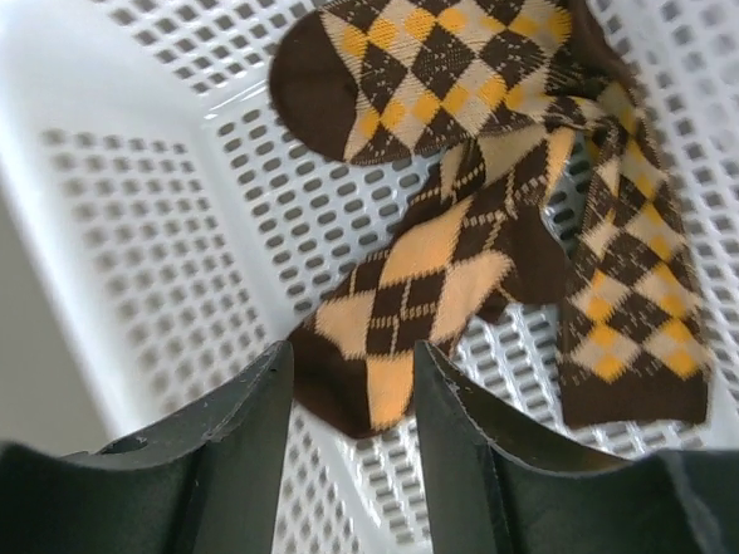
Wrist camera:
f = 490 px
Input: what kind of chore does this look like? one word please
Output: laundry
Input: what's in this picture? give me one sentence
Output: a black gripper is over a white plastic basket with holes in it, which has some brown, yellow and tan diamond-patterned socks inside.
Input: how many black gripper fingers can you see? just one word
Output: two
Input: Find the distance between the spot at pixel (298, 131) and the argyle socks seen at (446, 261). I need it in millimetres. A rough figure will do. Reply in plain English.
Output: The vector from the spot at pixel (298, 131) to the argyle socks seen at (446, 261) has a length of 99 mm.
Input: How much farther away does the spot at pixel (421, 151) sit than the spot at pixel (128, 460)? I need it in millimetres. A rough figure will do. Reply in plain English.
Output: The front-to-back separation from the spot at pixel (128, 460) back to the spot at pixel (421, 151) is 167 mm.
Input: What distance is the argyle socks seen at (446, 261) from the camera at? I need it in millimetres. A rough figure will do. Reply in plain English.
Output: The argyle socks seen at (446, 261) appears at a camera distance of 222 mm.
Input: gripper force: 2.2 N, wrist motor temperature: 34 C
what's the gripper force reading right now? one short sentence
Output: the gripper force is 2.2 N.
